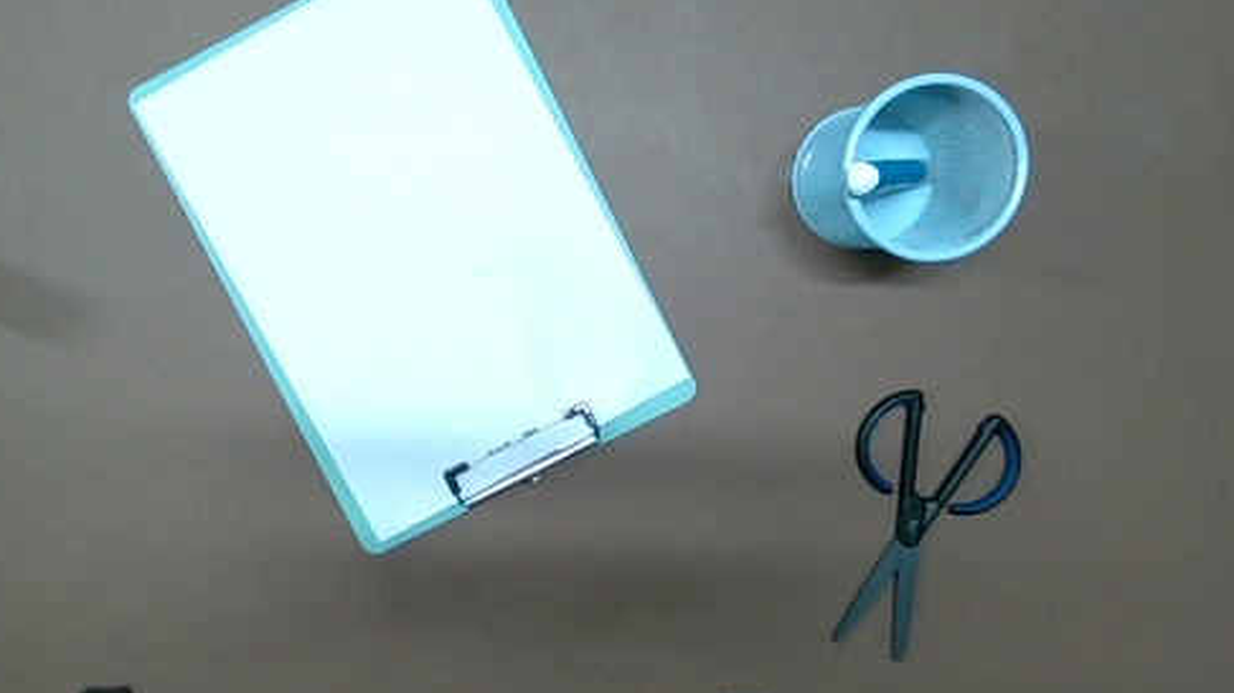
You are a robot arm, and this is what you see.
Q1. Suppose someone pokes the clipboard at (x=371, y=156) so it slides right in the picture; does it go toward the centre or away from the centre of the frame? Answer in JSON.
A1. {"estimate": "toward the centre"}

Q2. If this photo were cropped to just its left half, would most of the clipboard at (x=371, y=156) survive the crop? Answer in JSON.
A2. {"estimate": "yes"}

